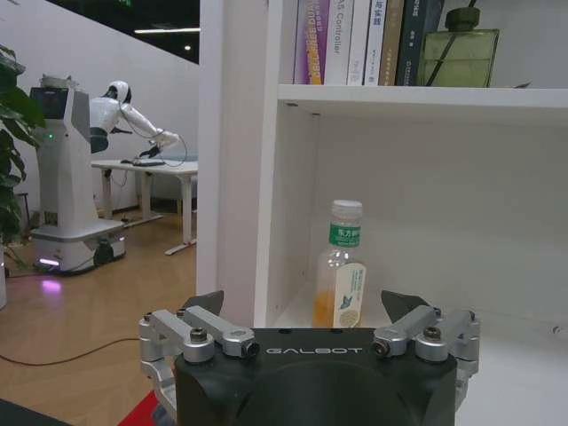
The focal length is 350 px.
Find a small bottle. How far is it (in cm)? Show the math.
Pixel: (340, 284)
Edges: (318, 262), (364, 266)
Size in pixels = sqrt((364 - 318)^2 + (266 - 262)^2) = 46 px
Real size: about 6.1 cm
Distance = focal length * real size / size in pixels = 350 * 6.1 / 46 = 46.4 cm
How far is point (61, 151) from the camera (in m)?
2.279
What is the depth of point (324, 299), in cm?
46.8
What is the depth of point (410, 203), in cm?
63.0
